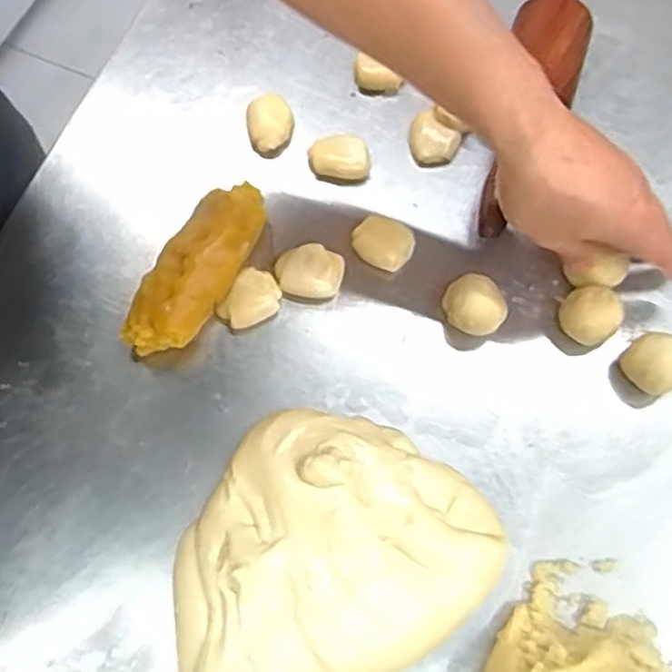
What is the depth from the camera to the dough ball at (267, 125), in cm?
55.0
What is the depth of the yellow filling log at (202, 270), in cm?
49.6
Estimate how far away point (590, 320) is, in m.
0.472
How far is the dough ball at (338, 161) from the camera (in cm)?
54.6
